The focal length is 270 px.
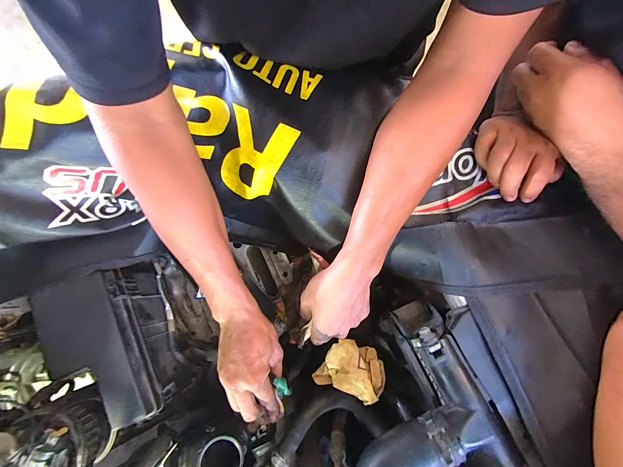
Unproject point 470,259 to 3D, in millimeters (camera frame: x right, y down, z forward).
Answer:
(190, 31, 317)

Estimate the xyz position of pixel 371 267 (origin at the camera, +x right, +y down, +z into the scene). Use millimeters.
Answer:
(71, 40, 314)

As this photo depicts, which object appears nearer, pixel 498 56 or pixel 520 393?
pixel 498 56

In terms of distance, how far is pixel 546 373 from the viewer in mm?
302

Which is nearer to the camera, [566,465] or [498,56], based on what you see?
[498,56]

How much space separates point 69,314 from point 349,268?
38.4 cm

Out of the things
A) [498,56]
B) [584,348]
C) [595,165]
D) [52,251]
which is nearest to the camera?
[498,56]

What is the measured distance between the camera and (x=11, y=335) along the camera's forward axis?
1.333 ft

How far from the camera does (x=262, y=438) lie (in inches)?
17.34

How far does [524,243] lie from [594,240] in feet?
0.294

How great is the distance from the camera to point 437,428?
11.21 inches

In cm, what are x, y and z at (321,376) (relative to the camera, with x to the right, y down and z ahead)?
(1.6, 21.7, 40.1)

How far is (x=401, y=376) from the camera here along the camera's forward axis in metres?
0.449

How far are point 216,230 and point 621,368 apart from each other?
46.6 cm

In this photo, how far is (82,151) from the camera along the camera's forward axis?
1.061 feet

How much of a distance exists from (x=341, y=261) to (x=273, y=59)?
26.6 cm

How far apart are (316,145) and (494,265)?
10.11 inches

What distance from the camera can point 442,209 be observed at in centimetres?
34.5

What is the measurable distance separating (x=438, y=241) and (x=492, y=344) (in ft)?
0.429

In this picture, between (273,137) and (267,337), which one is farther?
(267,337)

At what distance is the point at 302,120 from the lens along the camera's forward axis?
0.323 meters

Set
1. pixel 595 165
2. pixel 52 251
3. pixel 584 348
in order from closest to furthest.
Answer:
pixel 595 165, pixel 584 348, pixel 52 251

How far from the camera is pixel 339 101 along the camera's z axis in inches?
13.02
